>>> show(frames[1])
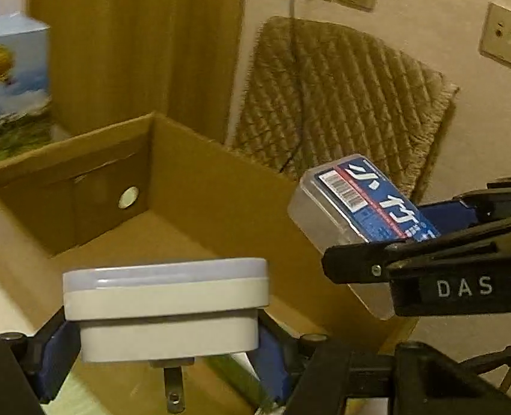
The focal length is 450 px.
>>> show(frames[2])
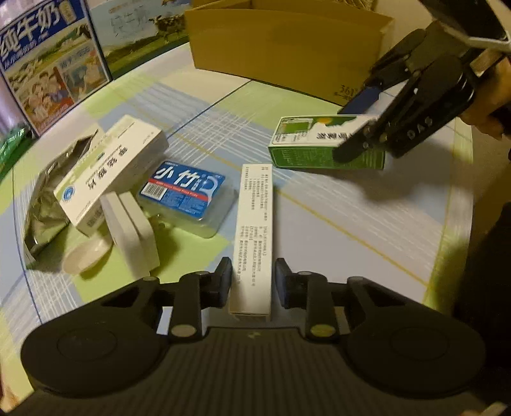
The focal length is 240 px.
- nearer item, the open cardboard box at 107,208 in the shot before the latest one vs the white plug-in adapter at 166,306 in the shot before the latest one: white plug-in adapter
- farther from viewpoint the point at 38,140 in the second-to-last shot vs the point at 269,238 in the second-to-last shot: point at 38,140 in the second-to-last shot
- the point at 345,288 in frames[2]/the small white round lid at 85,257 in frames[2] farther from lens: small white round lid at 85,257 in frames[2]
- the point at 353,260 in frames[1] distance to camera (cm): 21.8
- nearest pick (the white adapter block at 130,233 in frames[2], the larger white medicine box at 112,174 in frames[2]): white adapter block
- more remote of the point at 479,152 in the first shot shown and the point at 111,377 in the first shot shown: point at 479,152 in the first shot shown
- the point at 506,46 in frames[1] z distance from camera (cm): 63.9
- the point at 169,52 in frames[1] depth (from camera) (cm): 87.9
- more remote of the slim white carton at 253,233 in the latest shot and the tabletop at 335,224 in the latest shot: tabletop
